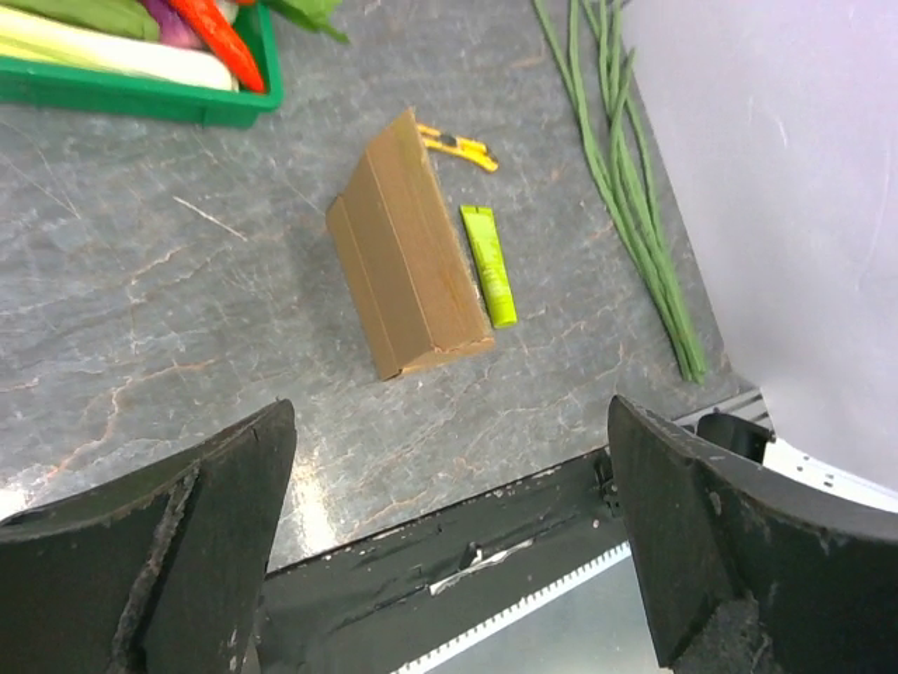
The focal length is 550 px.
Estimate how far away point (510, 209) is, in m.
0.697
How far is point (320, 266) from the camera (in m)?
0.541
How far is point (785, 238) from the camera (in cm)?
81.9
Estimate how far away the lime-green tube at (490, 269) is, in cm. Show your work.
Actual span ~ 15.0 cm
Edge pixels: (475, 207), (505, 326)
Span in the image = sqrt((505 - 475)**2 + (326 - 207)**2) = 123 px
Depth = focal length * actual span / span in the image = 550 * 15.0 / 123 = 67.1 cm
